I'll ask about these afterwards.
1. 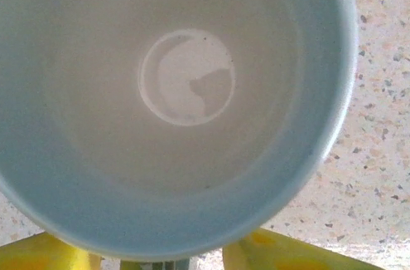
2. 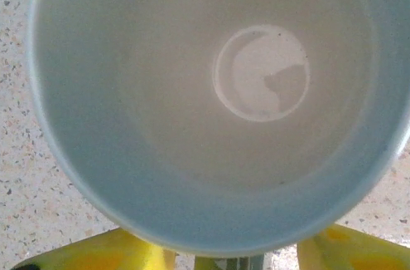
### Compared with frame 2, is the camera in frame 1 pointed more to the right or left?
right

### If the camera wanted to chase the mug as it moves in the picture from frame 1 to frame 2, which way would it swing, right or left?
right

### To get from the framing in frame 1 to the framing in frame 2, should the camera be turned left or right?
left

